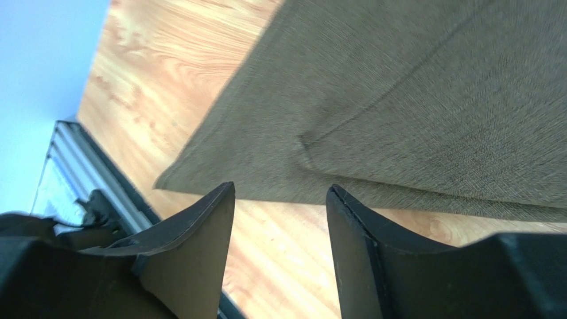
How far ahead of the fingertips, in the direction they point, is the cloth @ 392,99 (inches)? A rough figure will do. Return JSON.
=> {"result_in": 3}
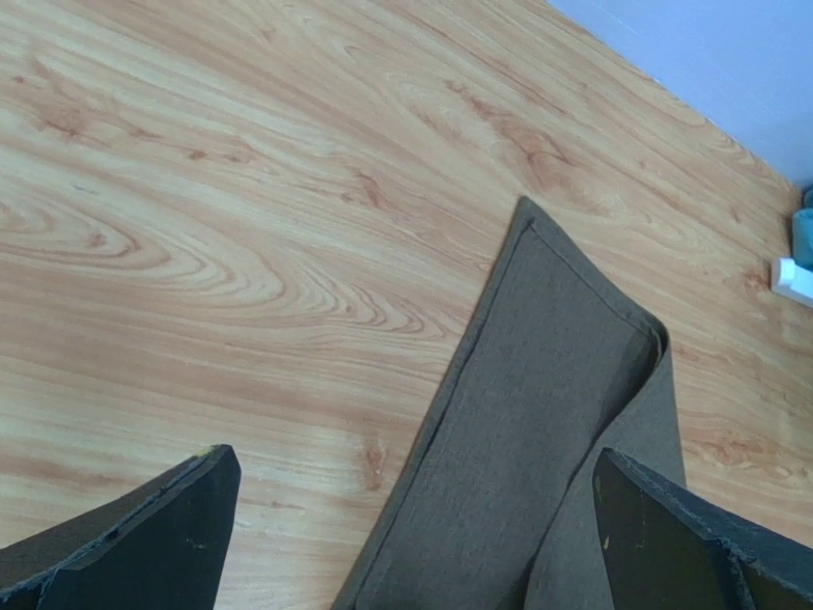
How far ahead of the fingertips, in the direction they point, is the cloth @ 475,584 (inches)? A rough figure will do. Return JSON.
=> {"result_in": 4}
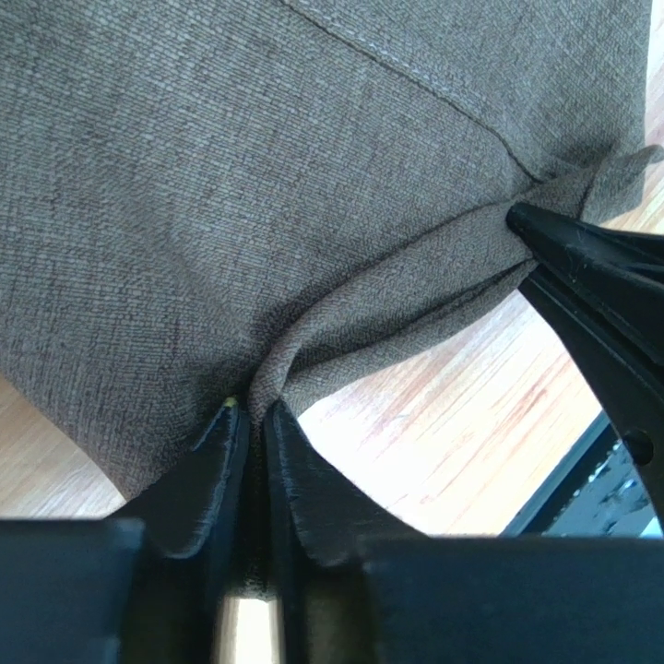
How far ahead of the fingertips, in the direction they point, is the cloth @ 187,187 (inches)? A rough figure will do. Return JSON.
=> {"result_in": 1}
